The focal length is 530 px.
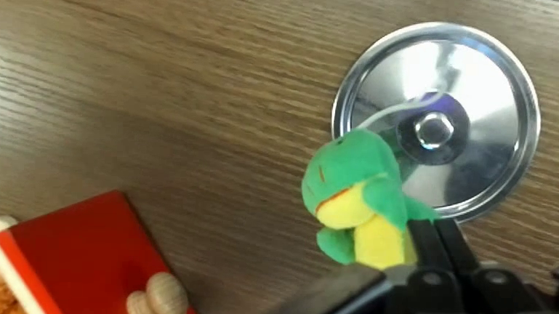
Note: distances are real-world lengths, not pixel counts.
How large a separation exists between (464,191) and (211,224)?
0.487ft

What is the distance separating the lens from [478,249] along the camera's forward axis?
281 mm

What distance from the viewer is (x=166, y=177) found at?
1.074ft

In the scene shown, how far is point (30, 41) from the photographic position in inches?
13.32

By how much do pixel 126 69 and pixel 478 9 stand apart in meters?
0.20

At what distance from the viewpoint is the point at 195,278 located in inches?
13.00

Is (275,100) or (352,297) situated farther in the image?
(275,100)

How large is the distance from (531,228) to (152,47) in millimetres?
233

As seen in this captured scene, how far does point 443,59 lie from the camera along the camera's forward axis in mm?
273

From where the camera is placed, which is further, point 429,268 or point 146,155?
point 146,155

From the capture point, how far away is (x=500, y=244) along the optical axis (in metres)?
0.28

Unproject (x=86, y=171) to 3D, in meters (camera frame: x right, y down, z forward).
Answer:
(-0.115, 0.010, 0.341)

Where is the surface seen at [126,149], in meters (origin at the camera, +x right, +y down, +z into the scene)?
(-0.089, -0.004, 0.332)

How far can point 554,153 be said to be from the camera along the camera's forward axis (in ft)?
0.87

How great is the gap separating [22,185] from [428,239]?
0.28m

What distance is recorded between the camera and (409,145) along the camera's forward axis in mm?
282
